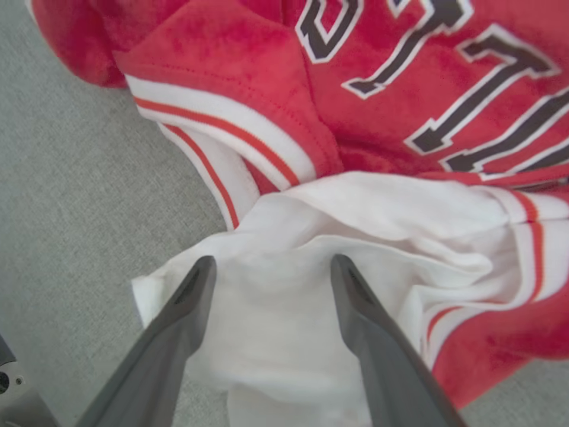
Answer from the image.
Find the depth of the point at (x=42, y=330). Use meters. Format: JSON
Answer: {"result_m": 0.145}
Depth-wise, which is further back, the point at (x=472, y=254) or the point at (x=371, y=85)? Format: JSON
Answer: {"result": "point at (x=371, y=85)"}
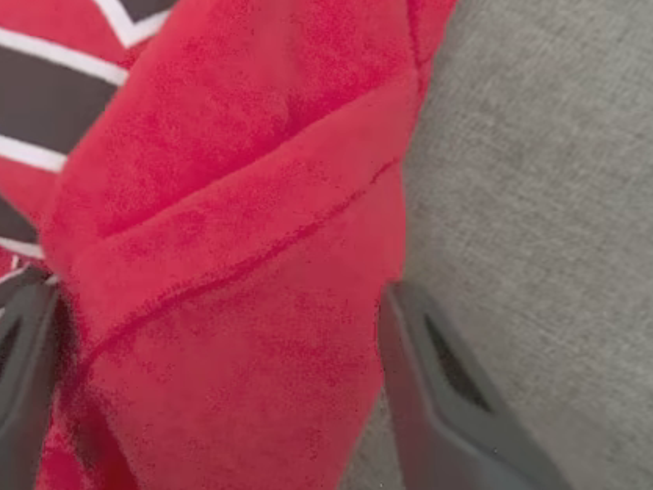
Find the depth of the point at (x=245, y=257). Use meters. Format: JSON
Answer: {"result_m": 0.107}
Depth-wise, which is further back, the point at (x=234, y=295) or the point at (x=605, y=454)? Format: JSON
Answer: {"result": "point at (x=605, y=454)"}
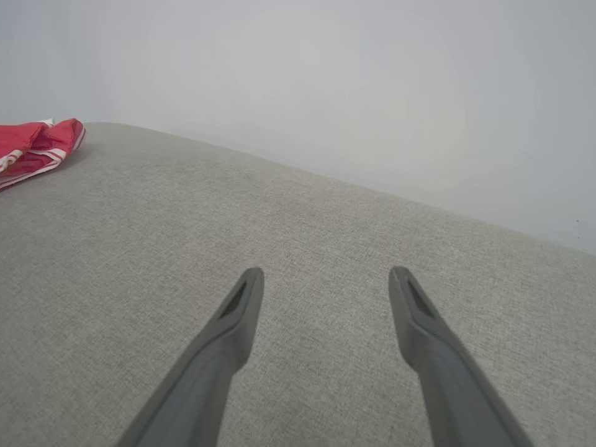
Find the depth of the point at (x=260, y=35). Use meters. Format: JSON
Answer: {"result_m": 0.506}
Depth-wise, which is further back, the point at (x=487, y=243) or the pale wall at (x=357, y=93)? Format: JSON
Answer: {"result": "pale wall at (x=357, y=93)"}
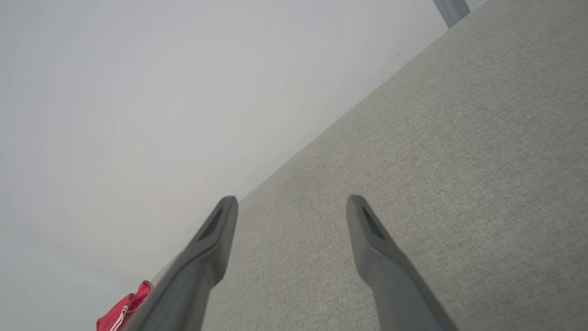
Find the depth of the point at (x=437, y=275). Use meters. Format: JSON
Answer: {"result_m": 0.184}
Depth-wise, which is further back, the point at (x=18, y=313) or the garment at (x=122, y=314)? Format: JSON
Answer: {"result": "point at (x=18, y=313)"}
